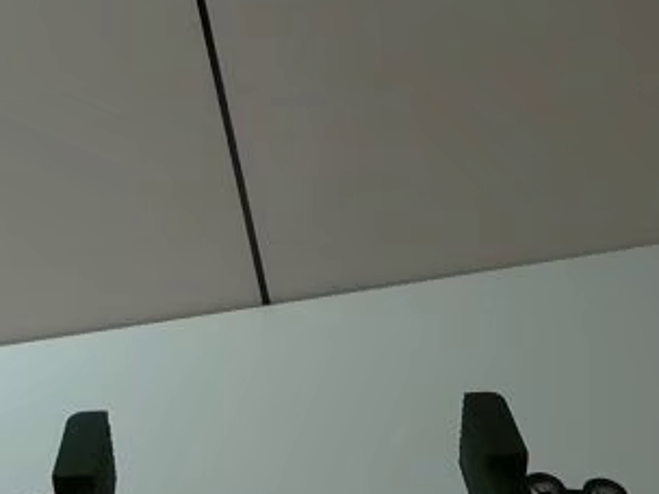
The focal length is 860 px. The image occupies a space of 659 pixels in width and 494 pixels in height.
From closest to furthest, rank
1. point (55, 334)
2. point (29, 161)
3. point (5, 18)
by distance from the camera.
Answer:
point (5, 18)
point (29, 161)
point (55, 334)

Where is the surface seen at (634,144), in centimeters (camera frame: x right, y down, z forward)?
(16.7, -5.8, 48.0)

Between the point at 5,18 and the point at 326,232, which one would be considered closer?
the point at 5,18

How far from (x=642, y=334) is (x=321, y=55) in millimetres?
215

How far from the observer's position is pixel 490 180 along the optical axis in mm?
488

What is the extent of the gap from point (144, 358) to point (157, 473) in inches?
3.35

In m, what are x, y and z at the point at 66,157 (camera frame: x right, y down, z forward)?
(-0.145, -0.049, 0.457)

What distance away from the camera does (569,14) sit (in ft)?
1.422

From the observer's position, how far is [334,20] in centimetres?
42.7

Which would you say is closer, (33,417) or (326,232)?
(33,417)

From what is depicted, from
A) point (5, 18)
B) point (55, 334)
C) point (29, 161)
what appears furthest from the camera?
point (55, 334)

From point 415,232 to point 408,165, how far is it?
4.5cm

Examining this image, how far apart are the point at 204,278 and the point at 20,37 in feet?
0.569

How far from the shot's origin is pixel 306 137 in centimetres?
46.3

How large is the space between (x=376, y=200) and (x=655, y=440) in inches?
7.50

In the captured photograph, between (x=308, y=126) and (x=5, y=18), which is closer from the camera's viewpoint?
(x=5, y=18)

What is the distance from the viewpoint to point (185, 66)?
435 mm

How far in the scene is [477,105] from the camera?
0.460 m

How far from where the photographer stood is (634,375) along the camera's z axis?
1.375ft

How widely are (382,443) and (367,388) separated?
0.126ft

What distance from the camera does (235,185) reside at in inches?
18.71

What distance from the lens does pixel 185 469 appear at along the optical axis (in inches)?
16.06

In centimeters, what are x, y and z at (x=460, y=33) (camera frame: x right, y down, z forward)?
(6.7, -11.0, 43.6)
